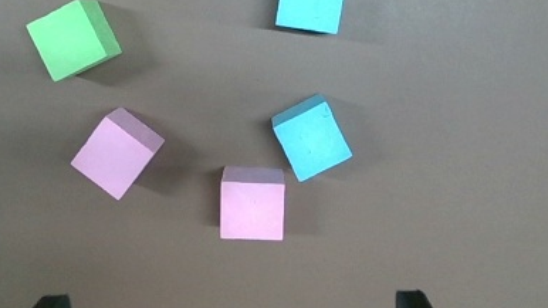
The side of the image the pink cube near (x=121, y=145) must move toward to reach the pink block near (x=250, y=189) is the right.
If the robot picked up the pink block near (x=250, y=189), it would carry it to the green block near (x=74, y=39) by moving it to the left in the frame.
